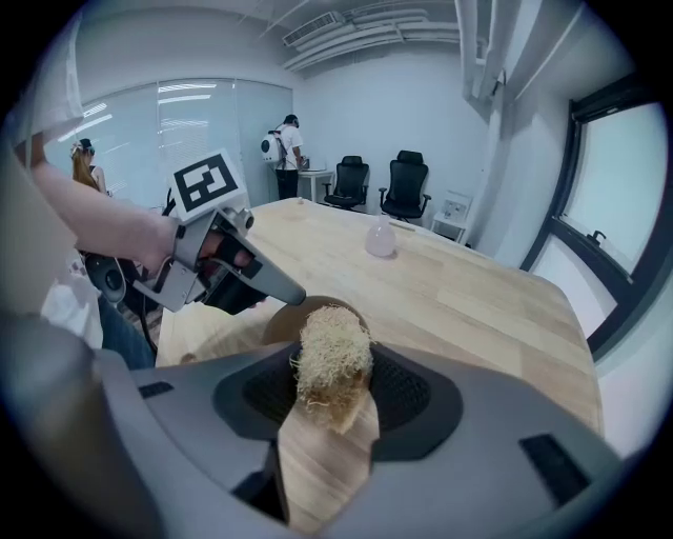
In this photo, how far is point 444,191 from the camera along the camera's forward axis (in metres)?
1.78

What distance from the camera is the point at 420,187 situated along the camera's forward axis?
1.88 meters

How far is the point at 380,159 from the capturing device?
2072mm

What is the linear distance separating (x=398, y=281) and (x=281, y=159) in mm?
2447

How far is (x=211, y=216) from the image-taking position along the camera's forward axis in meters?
0.11

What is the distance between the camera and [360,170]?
2.19m

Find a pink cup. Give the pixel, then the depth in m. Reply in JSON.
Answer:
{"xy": [380, 241], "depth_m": 0.376}

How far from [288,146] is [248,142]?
798 millimetres

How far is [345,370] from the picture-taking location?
0.238 ft

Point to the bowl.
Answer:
[283,322]

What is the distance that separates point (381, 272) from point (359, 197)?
2164 millimetres

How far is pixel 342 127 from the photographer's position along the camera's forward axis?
2.12 meters

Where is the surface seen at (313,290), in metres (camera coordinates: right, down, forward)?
(-0.042, 0.046, 0.291)

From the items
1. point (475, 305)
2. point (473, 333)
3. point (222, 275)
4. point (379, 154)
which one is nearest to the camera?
point (222, 275)

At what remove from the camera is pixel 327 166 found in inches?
101.78

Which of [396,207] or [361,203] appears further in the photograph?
[361,203]

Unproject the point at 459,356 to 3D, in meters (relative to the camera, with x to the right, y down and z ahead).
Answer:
(0.176, 0.131, 0.175)

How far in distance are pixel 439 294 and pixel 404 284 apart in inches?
2.85

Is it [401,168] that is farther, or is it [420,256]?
[401,168]
